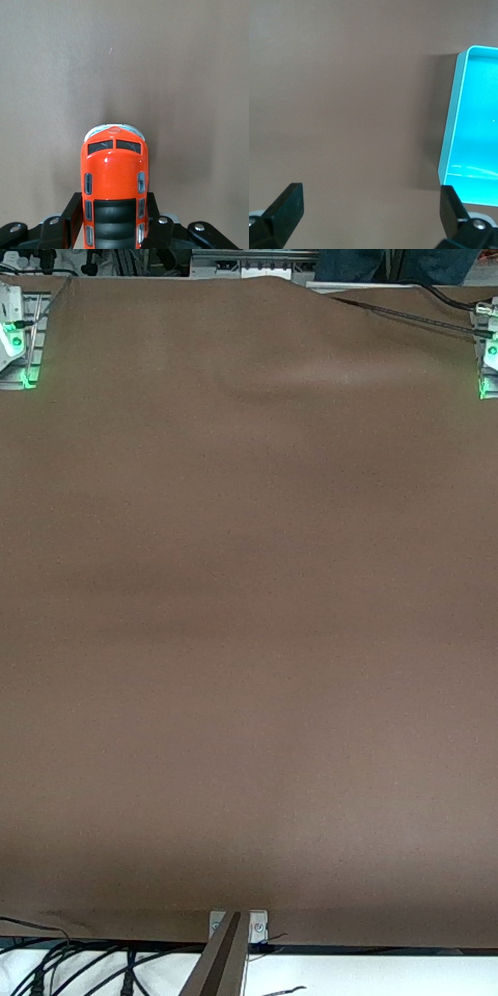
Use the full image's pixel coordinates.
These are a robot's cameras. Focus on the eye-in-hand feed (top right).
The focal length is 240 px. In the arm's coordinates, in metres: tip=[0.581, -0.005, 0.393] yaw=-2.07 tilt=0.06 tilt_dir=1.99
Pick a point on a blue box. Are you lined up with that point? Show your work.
Blue box: pixel (451, 140)
Where the gripper would land: (388, 103)
Error right in the image ≈ 0.127 m
Error up in the image ≈ -0.060 m
Image right, in the arm's axes = (cos(yaw), sin(yaw)) = (cos(-2.07), sin(-2.07)) = (-0.479, -0.878)
Image up, in the arm's axes = (-sin(yaw), cos(yaw)) = (0.878, -0.479)
Move = error right · image right + error up · image up = 0.127 · (-0.479, -0.878) + (-0.060) · (0.878, -0.479) = (-0.114, -0.083) m
Goal = tip + move = (0.581, -0.005) + (-0.114, -0.083) = (0.467, -0.088) m
Distance to move = √((-0.114)² + (-0.083)²) = 0.141 m
Lined up (within 0.02 m)? 0.141 ≥ 0.02, so no
